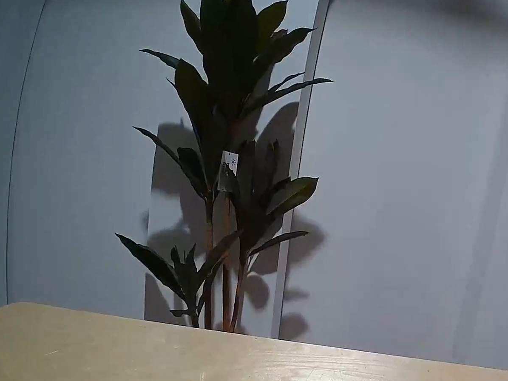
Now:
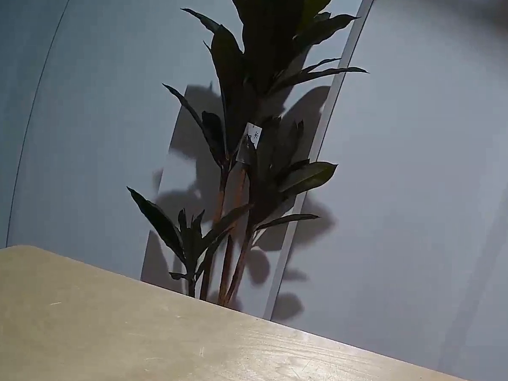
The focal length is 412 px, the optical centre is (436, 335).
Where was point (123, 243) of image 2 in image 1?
[119, 288]
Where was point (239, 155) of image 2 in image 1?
[220, 185]
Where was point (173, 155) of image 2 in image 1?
[156, 195]
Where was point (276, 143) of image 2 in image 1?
[254, 167]
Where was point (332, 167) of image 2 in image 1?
[313, 181]
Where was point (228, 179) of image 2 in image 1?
[213, 210]
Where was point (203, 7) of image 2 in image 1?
[160, 45]
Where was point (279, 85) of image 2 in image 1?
[248, 108]
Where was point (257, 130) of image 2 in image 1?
[233, 157]
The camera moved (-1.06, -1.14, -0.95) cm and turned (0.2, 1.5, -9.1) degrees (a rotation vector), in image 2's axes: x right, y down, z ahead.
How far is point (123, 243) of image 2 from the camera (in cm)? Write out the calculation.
Same point in image 1: (119, 288)
Lens distortion: too large to triangulate
Depth by eye ≈ 158.0 cm
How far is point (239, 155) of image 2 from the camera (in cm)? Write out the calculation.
Same point in image 1: (220, 185)
Lens distortion: too large to triangulate
Depth by eye ≈ 127.1 cm
